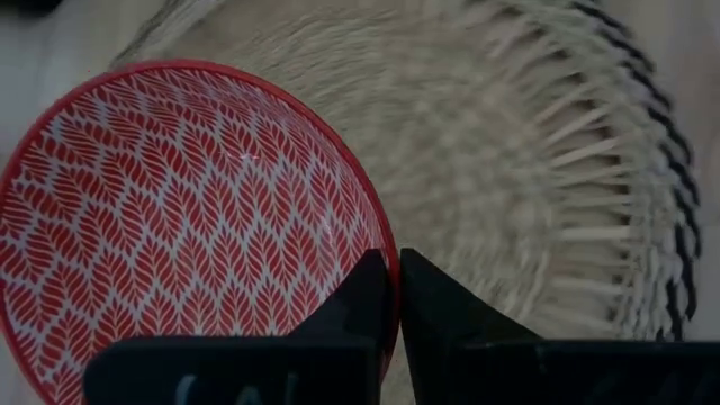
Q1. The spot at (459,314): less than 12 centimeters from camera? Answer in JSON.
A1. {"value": true}

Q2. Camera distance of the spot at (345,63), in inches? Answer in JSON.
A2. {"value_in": 8.9}

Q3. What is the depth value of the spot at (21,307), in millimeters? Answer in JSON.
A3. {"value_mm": 120}

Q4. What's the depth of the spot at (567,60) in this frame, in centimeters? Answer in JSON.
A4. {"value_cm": 20.1}

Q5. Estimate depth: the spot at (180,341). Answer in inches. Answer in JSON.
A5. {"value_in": 1.4}

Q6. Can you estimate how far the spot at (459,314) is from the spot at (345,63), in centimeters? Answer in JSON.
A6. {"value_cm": 19.5}

